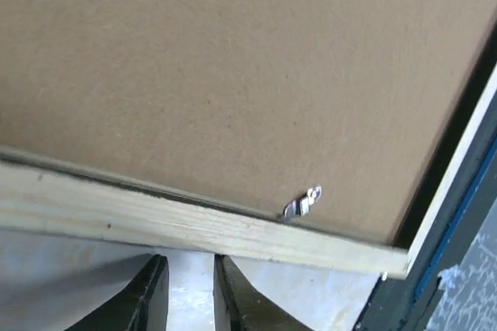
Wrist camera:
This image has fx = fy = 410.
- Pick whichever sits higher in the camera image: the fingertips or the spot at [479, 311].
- The fingertips
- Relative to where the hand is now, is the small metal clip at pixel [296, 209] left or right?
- Right
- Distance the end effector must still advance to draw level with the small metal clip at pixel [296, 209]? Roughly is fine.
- 0.04 metres
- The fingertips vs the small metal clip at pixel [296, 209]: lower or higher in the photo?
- Lower
